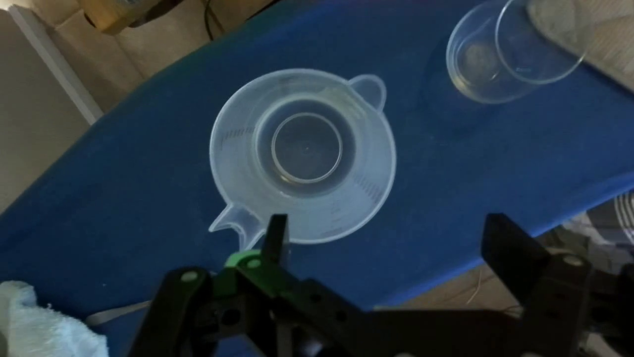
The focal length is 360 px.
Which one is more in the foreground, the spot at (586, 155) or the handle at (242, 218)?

The handle at (242, 218)

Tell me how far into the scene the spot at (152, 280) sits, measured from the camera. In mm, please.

416 millimetres

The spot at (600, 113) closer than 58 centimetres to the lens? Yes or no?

Yes

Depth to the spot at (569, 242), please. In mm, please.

1211 millimetres

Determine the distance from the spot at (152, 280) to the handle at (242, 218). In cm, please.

20.3 centimetres

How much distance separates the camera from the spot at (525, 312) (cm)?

9.0 centimetres

